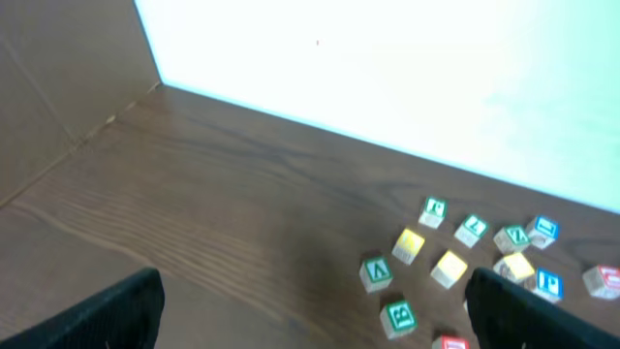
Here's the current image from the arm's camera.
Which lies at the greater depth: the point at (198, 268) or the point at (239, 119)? the point at (239, 119)
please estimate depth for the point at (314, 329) 37.7 centimetres
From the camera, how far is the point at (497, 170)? 54.6 centimetres
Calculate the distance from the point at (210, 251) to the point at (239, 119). 28.3 centimetres
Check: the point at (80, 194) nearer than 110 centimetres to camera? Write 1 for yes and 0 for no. 1
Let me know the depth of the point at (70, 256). 41.6 centimetres
